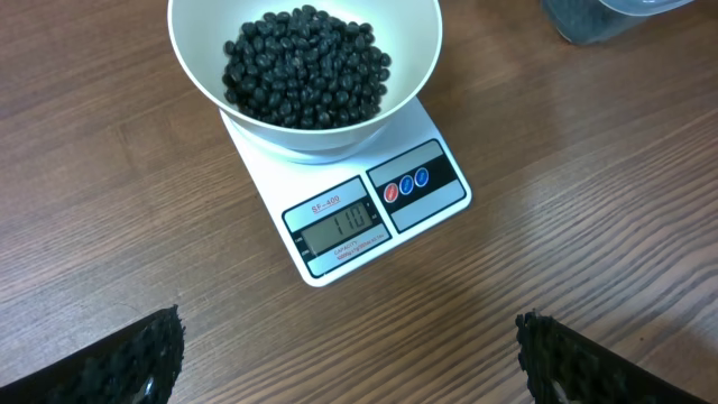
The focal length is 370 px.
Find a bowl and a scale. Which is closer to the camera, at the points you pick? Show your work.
Bowl: at (205, 21), depth ≈ 24.4 cm
Scale: at (357, 196), depth ≈ 28.1 cm
Compare the depths: 24.4 < 28.1
Closer to the camera: bowl
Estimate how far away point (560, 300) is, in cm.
30.0
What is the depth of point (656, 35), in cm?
39.4
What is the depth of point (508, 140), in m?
0.335
